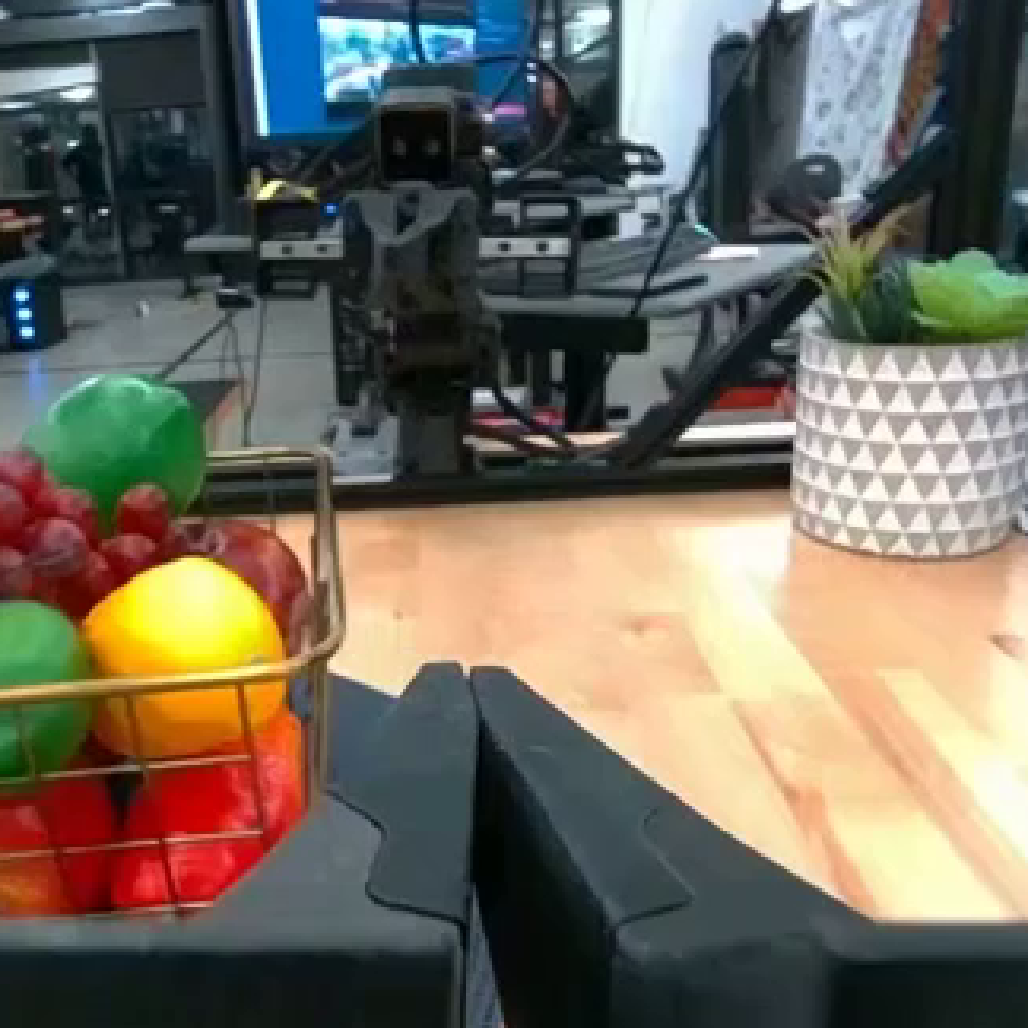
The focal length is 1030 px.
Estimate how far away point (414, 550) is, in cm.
67.1
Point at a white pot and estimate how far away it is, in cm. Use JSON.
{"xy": [912, 410], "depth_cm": 57.5}
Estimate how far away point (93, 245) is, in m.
5.67
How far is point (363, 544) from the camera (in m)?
0.69
